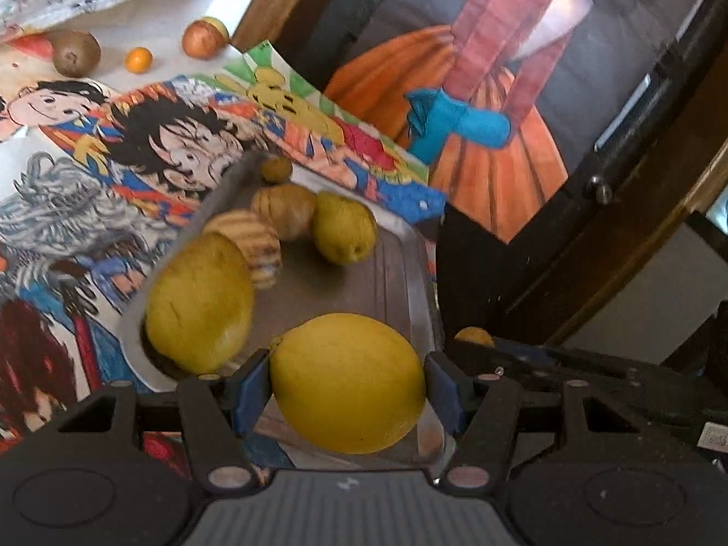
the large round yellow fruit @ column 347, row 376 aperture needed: 51 millimeters
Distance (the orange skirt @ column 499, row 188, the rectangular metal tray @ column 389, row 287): 693 millimeters
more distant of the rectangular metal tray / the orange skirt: the orange skirt
